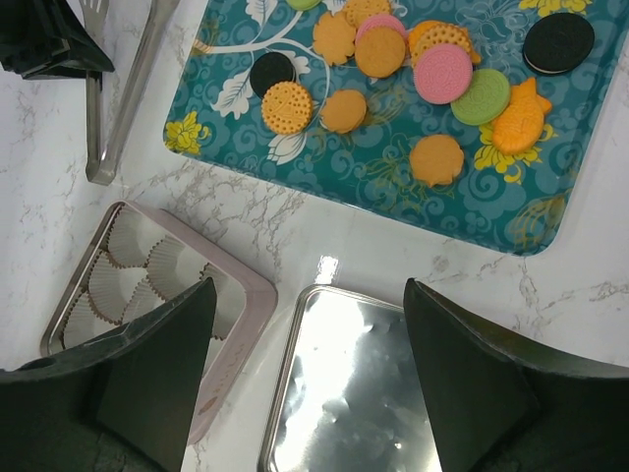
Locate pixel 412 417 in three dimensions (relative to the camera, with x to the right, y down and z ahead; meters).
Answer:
(0.080, 0.145, 0.307)

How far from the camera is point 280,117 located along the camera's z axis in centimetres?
35.5

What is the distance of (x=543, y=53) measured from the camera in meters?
0.292

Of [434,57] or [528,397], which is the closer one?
[528,397]

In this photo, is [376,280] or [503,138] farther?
[376,280]

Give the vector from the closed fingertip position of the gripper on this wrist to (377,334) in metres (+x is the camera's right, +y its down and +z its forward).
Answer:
(0.057, 0.062, 0.174)

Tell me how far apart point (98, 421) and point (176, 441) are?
0.045 meters

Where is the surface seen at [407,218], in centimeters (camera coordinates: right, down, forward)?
(8.0, -1.5, 32.3)

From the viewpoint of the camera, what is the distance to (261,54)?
15.35 inches

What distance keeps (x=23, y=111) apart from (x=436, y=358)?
621mm

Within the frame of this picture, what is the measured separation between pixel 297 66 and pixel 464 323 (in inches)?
13.27

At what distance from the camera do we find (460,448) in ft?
0.312

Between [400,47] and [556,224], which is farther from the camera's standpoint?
[400,47]

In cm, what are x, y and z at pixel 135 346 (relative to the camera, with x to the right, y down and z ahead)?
(-4.0, 2.5, 8.6)

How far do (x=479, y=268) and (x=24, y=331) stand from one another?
51.9 centimetres

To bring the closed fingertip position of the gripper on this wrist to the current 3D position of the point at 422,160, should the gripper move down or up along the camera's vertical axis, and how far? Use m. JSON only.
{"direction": "up", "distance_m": 0.082}

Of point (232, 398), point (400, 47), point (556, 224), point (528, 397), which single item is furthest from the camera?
point (232, 398)

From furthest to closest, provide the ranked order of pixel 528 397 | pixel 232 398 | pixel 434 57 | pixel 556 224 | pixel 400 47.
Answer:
1. pixel 232 398
2. pixel 400 47
3. pixel 434 57
4. pixel 556 224
5. pixel 528 397

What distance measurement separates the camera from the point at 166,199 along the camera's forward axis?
0.415 m

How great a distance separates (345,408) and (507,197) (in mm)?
218

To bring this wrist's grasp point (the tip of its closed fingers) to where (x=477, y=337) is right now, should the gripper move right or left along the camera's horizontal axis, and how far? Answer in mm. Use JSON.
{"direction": "right", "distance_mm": 41}

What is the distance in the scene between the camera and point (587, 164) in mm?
286

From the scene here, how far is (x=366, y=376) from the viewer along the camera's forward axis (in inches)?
12.69

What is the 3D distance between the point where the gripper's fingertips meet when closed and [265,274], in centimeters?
22.0

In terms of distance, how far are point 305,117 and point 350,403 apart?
0.834ft

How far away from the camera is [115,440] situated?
75 millimetres

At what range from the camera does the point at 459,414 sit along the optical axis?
9.5 centimetres
